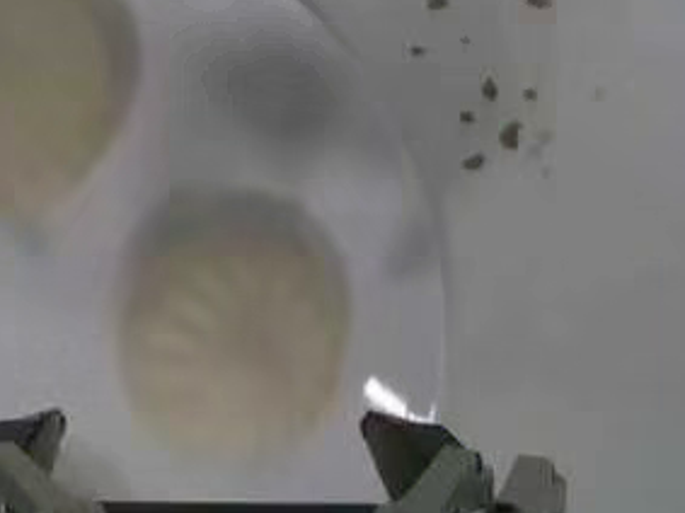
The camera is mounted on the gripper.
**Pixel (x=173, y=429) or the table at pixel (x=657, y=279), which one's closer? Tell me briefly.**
Pixel (x=173, y=429), I think.

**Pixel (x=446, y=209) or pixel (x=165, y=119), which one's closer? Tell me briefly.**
Pixel (x=165, y=119), I think.

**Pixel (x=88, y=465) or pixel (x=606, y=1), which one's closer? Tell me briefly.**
Pixel (x=88, y=465), I think.

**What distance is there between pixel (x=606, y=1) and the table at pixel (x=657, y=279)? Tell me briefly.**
~11.8 centimetres

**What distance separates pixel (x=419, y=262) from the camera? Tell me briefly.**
I'd estimate 30.9 centimetres.

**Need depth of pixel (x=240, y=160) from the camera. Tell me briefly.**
Roughly 29.2 centimetres from the viewpoint.

